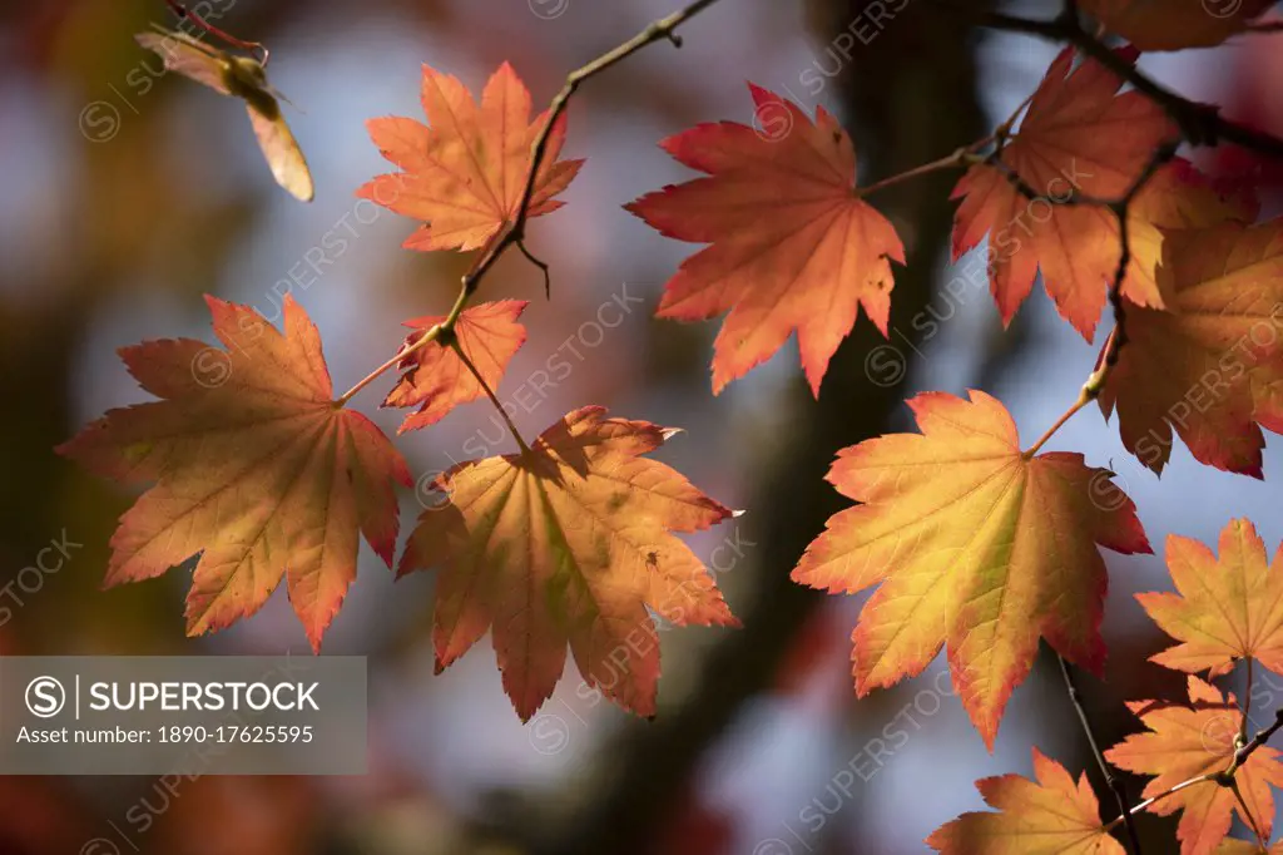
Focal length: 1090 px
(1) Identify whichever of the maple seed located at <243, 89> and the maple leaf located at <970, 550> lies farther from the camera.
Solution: The maple leaf is the more distant one.
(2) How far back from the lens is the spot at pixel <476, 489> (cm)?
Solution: Depth: 25.6 centimetres.
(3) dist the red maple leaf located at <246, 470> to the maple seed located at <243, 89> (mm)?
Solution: 94 millimetres or so.
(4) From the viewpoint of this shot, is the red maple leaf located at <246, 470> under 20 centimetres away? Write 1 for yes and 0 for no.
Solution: 0
